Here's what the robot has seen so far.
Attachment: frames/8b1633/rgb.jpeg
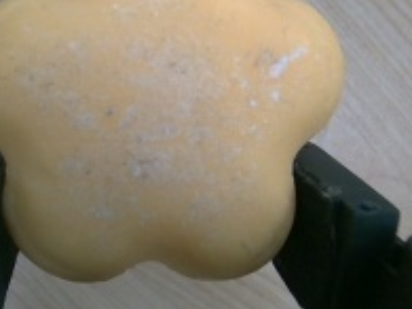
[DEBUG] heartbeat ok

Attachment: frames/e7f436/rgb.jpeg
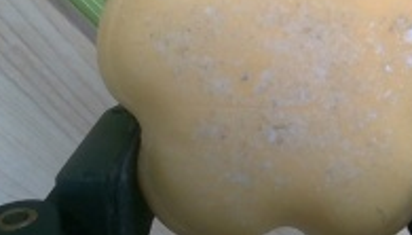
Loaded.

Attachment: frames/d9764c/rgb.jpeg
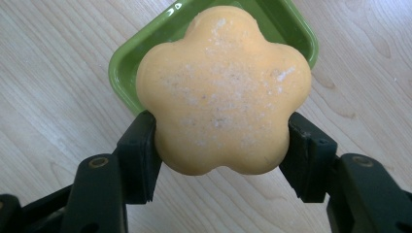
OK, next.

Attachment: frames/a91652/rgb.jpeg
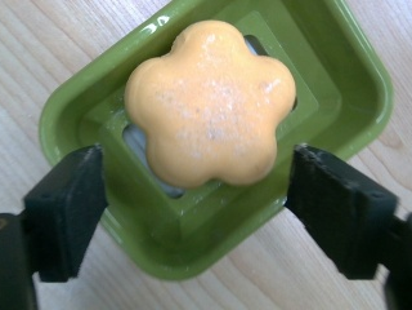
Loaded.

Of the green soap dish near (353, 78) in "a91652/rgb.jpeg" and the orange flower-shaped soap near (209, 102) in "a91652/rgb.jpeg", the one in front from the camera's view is the orange flower-shaped soap.
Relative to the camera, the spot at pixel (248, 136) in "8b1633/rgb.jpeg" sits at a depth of 3 inches.
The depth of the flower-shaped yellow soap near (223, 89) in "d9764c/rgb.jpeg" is 3 inches.
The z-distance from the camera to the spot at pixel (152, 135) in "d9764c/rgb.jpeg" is 3 inches.
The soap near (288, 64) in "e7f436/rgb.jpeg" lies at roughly 3 inches from the camera.
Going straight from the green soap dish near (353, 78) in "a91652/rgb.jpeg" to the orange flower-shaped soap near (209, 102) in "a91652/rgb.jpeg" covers 3 inches.
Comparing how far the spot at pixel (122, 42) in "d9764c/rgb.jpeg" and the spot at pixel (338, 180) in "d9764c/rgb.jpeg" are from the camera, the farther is the spot at pixel (122, 42) in "d9764c/rgb.jpeg".
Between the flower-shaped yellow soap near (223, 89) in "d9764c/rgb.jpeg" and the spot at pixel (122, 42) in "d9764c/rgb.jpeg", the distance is 5 inches.
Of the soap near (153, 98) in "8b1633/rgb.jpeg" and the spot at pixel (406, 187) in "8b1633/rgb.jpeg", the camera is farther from the spot at pixel (406, 187) in "8b1633/rgb.jpeg".
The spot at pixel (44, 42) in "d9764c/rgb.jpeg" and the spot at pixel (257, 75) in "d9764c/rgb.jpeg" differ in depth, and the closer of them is the spot at pixel (257, 75) in "d9764c/rgb.jpeg".
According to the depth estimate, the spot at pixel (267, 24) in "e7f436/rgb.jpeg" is 3 inches from the camera.
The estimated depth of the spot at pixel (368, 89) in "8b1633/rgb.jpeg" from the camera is 7 inches.
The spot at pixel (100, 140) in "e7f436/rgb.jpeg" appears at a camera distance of 3 inches.
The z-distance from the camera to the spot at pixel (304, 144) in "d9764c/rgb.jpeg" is 3 inches.
